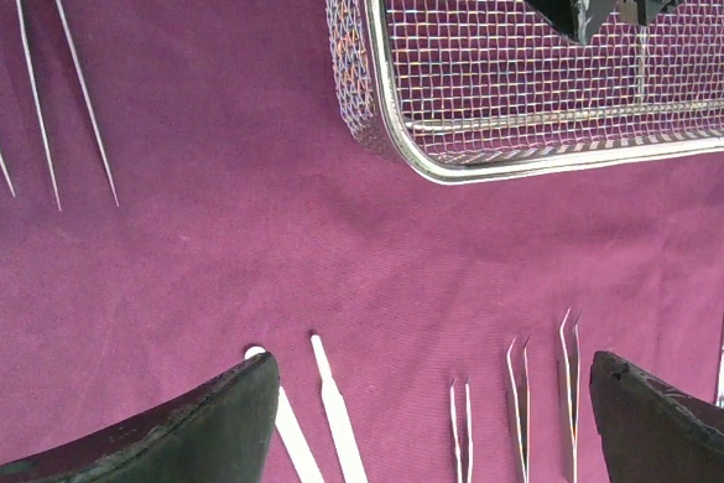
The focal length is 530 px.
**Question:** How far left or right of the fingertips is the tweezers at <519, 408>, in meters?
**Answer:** Estimate: 0.05m to the right.

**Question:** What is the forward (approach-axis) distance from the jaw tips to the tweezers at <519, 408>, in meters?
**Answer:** It's 0.06m.

